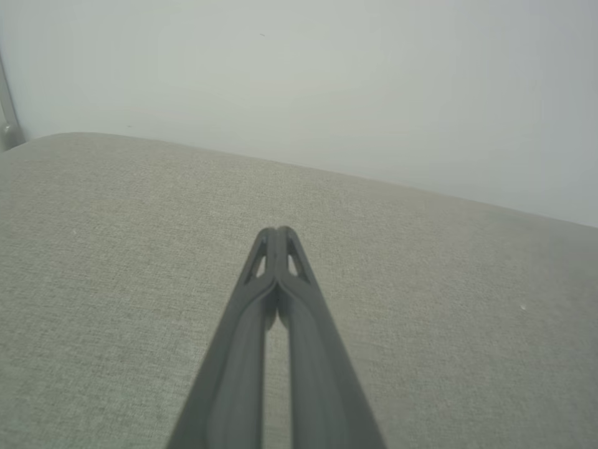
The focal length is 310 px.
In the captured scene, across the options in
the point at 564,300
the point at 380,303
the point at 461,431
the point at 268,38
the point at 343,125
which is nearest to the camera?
the point at 461,431

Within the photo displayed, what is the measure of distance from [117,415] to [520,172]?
32.13 inches

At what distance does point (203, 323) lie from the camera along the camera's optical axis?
0.220 m

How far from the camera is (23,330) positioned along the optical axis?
190 millimetres

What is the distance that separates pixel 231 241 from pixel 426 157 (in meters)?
0.532

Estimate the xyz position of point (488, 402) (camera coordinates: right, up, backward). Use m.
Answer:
(0.137, -0.128, -0.220)

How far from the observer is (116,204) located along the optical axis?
0.308 meters

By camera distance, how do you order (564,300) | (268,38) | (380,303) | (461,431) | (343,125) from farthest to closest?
(343,125), (268,38), (564,300), (380,303), (461,431)

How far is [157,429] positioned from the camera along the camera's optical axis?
16.9 centimetres

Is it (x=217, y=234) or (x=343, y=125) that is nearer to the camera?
(x=217, y=234)

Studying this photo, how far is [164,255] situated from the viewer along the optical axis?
26.2 cm

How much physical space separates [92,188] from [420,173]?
2.044ft

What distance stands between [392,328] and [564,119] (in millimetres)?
659

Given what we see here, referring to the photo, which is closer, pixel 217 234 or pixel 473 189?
pixel 217 234

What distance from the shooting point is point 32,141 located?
420mm

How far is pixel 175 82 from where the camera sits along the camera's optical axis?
1.990 ft

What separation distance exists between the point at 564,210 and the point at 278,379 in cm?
84.6

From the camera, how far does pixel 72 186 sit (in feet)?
1.060

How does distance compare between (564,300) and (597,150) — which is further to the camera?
(597,150)

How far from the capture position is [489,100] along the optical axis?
595mm

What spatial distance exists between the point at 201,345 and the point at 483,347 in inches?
8.83

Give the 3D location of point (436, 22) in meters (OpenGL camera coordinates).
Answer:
(0.247, 0.362, -0.527)

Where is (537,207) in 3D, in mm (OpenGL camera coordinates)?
(569, 39, -722)
